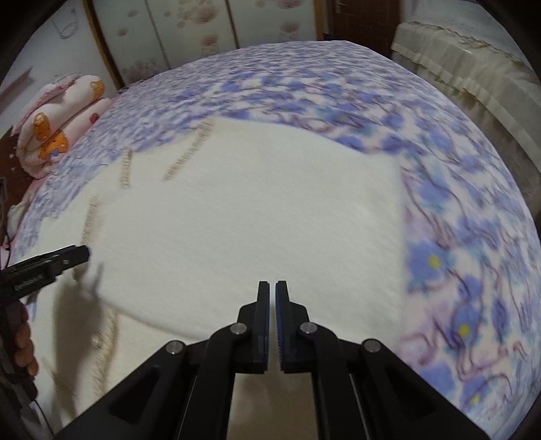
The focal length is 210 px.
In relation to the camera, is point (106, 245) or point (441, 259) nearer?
point (441, 259)

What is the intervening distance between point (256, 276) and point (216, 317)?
0.05 meters

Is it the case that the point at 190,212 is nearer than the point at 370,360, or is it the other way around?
the point at 370,360

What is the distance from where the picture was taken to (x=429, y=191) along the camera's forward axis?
0.17 meters

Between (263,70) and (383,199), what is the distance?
539 mm

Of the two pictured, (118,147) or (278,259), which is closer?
(278,259)

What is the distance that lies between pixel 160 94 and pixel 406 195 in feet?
2.82

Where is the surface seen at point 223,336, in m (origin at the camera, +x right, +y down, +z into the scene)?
(-0.018, 0.040, 0.072)

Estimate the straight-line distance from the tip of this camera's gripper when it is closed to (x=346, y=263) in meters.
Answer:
0.06

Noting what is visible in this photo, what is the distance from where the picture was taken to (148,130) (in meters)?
0.36

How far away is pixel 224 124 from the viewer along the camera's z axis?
263 millimetres

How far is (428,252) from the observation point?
5.81 inches

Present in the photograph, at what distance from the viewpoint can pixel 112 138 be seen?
0.43m

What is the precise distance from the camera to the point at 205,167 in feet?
0.78

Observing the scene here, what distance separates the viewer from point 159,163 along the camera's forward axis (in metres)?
0.27

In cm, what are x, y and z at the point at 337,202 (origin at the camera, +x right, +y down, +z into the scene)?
(5.9, -2.7, 17.6)

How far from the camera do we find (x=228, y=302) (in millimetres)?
153

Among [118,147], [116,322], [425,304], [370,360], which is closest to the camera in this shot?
[370,360]

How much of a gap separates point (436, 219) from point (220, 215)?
0.22 meters

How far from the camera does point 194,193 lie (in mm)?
217

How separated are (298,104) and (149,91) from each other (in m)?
0.88

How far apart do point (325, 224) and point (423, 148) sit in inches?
7.32

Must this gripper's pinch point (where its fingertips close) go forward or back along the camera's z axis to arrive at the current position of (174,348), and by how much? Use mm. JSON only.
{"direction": "back", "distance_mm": 67}

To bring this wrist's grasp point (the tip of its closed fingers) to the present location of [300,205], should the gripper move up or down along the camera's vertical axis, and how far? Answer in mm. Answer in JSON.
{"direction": "up", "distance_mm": 61}

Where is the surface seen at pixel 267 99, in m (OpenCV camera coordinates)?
(-0.006, -0.246, 0.324)

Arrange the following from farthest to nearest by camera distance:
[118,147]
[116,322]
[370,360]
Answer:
[118,147]
[116,322]
[370,360]

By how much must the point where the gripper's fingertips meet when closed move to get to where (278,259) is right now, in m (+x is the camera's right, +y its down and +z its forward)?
(0.005, -0.016, 0.034)
